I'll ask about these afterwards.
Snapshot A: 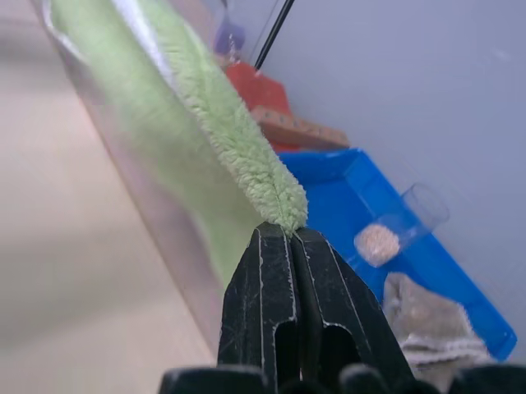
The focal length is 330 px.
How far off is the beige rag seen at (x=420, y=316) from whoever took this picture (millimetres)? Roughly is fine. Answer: 404 mm
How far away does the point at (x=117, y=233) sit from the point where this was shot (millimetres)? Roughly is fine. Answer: 334 mm
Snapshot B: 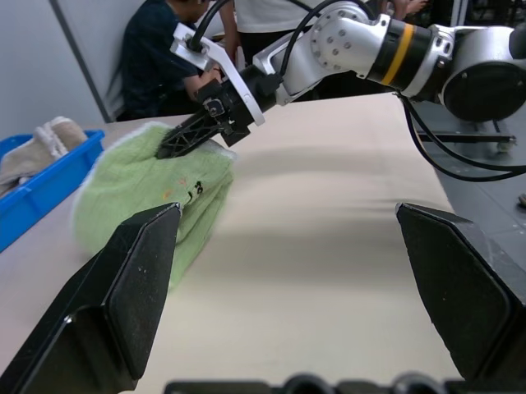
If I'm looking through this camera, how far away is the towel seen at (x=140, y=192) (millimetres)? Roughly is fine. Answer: 325 mm
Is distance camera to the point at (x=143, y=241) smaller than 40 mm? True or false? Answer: false
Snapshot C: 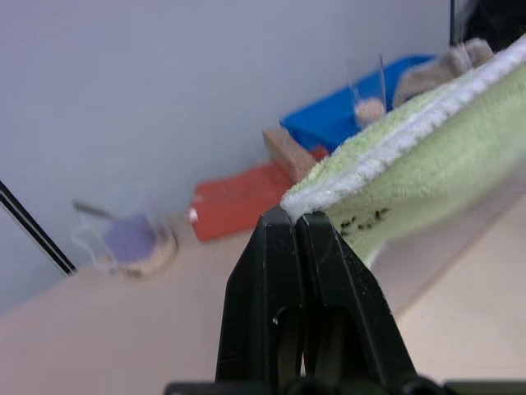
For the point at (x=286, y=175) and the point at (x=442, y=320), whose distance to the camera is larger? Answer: the point at (x=286, y=175)
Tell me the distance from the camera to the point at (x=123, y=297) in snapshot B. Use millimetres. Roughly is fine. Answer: 63 mm
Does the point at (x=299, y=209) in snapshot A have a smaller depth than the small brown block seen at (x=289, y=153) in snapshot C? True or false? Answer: true
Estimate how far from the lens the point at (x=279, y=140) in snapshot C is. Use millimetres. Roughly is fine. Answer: 513 mm
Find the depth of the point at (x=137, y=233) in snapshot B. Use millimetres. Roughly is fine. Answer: 74 mm
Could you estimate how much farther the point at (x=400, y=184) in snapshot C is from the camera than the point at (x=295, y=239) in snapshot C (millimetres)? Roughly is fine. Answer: 40 mm
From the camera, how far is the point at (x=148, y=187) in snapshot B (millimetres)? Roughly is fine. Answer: 328 mm
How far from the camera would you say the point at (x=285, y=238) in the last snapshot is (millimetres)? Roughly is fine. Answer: 73 mm
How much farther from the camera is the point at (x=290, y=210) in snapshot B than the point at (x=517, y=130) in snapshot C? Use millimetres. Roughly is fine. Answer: 231 mm
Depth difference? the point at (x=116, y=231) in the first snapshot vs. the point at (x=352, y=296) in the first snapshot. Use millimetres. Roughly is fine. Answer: 270 mm
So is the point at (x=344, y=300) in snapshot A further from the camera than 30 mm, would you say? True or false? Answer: true
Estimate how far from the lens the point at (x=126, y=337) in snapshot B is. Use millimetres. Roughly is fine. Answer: 64 mm
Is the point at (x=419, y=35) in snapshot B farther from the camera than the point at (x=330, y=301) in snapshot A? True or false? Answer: true
